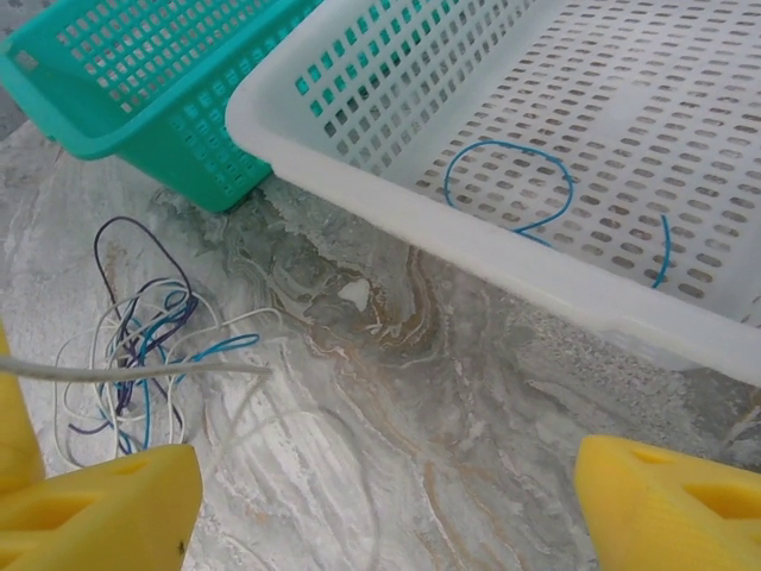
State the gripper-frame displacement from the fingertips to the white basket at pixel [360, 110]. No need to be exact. left 12 millimetres, up 50 millimetres, forward 215 millimetres
